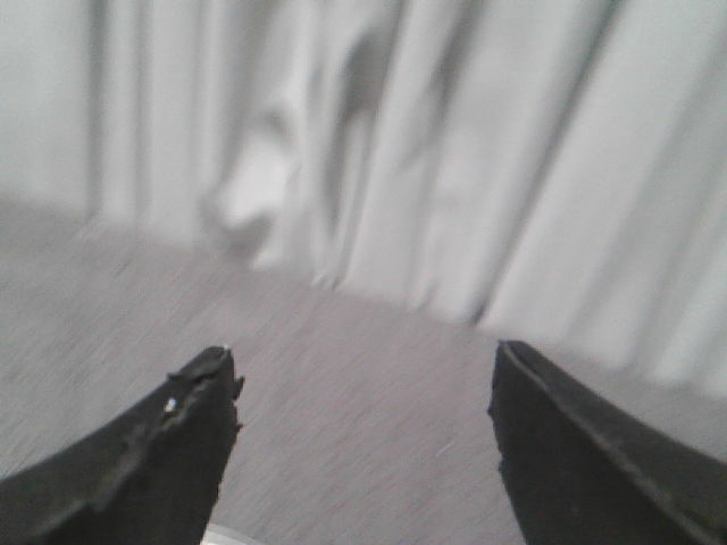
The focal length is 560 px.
Prompt: From where the camera is, is the spot at pixel (626, 430) the more distant one compared to the spot at pixel (286, 412)?
Response: No.

Prompt: what is distance of the spot at pixel (374, 225) to the camera
Response: 22.9 inches.

Prompt: camera to the spot at pixel (36, 486) longer than camera to the spot at pixel (549, 459)?
Response: No.

Prompt: I'd like the distance from the camera to the spot at pixel (277, 392).
Response: 16.8 inches.

Prompt: What's the z-distance of the spot at pixel (205, 388) from the camera?
Response: 3.7 inches.

Prompt: Compute the norm of the vector from the spot at pixel (626, 430) to the spot at pixel (277, 392).
Response: 14.7 inches.

